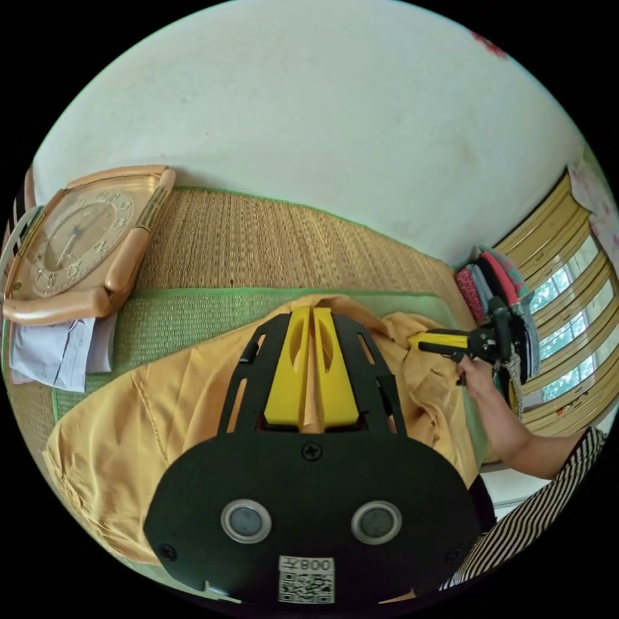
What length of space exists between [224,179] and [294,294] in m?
0.472

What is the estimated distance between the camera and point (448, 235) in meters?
0.998

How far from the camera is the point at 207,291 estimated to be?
0.314m

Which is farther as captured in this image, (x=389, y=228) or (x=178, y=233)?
(x=389, y=228)

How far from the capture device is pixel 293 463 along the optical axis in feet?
0.145

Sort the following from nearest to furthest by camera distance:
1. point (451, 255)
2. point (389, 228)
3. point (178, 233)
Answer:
point (178, 233) < point (389, 228) < point (451, 255)

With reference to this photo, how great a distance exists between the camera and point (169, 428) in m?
0.180

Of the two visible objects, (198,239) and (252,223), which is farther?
(252,223)

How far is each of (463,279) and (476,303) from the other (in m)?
0.241

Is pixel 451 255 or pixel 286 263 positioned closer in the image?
pixel 286 263

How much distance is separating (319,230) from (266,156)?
0.313m

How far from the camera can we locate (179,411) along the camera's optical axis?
0.199m

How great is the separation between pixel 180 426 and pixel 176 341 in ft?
0.442

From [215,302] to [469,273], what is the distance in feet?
5.862

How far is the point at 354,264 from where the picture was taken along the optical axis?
1.969 feet

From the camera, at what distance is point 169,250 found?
1.015ft

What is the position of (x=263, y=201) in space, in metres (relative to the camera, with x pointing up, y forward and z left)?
(0.394, 0.543, 0.171)

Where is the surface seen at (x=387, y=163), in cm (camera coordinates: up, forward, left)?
(58.9, 52.1, -28.7)

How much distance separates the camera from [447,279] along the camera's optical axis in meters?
1.149

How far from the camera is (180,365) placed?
232mm

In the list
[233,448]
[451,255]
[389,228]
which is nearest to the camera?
[233,448]

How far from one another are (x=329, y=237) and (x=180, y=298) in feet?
1.661

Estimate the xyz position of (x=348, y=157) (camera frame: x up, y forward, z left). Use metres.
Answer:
(0.556, 0.486, -0.124)
